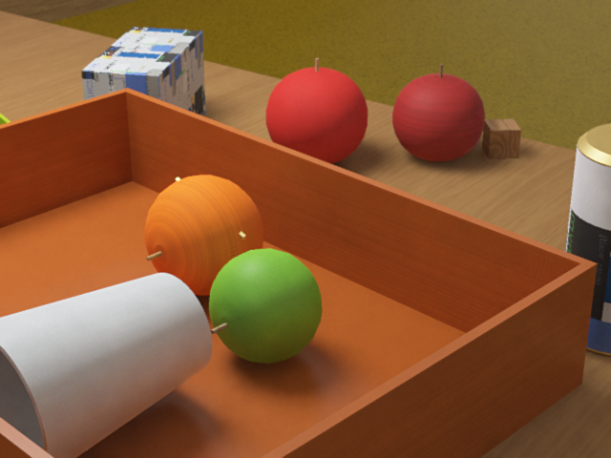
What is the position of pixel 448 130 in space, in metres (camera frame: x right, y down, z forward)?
(0.109, -0.076, 0.880)

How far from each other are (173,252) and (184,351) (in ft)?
0.386

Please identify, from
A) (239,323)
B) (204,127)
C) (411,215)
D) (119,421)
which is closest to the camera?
(119,421)

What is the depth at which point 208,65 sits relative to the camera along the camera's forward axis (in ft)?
3.751

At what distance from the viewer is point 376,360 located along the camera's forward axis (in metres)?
0.650

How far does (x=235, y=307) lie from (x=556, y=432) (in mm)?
180

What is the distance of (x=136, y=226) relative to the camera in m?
0.805

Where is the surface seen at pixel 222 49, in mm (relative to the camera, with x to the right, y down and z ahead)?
(-290, -632, 4026)

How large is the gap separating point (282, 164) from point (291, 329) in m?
0.162

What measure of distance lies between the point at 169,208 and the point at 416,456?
0.234 m

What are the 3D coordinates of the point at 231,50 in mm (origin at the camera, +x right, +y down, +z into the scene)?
(-259, -627, 4016)

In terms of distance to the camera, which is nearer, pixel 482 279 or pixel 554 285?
pixel 554 285

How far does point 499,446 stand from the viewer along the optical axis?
58.3cm

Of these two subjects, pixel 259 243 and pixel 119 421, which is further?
pixel 259 243

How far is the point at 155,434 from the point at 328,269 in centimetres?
20.0

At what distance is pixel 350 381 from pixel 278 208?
0.558 ft

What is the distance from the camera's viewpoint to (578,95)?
3584 millimetres

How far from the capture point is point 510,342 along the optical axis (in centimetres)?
55.9

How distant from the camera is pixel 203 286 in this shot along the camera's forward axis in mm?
689

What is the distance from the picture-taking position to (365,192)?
699mm

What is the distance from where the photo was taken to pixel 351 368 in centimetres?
64.2

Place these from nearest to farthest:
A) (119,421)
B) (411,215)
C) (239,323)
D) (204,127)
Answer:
(119,421)
(239,323)
(411,215)
(204,127)

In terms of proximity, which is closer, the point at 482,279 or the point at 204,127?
the point at 482,279
